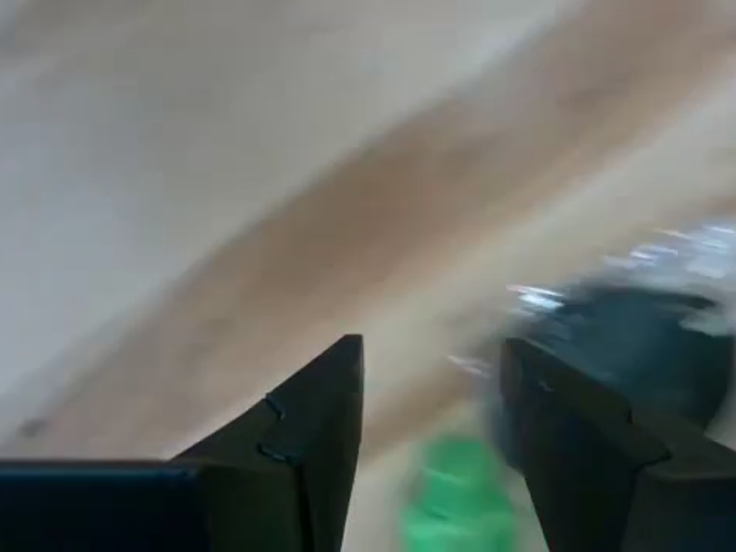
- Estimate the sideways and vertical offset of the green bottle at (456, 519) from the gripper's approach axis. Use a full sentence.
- The in-plane displacement from the gripper axis to the green bottle at (456, 519) amounts to 1.3 cm to the right and 7.7 cm down.
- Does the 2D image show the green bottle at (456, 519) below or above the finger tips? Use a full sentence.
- In the 2D image, the green bottle at (456, 519) is below the finger tips.
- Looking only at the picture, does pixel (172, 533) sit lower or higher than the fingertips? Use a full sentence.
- In the picture, pixel (172, 533) appears lower than the fingertips.
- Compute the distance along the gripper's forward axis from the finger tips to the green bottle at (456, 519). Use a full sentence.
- Projected onto the approach axis, the distance from the fingertips to the green bottle at (456, 519) comes to 3.3 cm.
